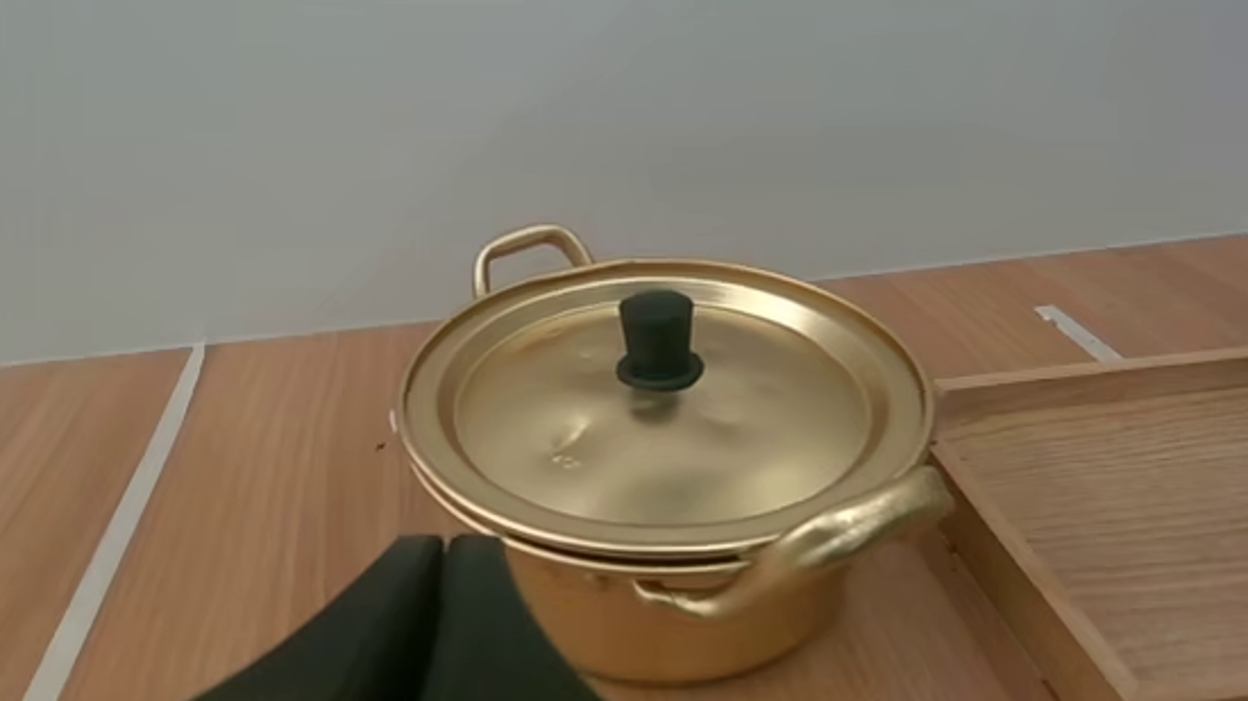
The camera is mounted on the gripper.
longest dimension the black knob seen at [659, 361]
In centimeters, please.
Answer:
Looks like 3.1 cm.
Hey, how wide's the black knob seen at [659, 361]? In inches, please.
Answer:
Around 0.8 in, I'd say.
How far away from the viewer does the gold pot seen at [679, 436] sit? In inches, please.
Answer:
Approximately 10.3 in.
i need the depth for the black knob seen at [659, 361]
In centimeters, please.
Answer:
I'd estimate 27.7 cm.
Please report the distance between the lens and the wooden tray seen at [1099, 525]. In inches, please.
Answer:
About 12.1 in from the camera.
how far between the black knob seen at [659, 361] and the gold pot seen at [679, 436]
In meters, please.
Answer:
It's about 0.027 m.
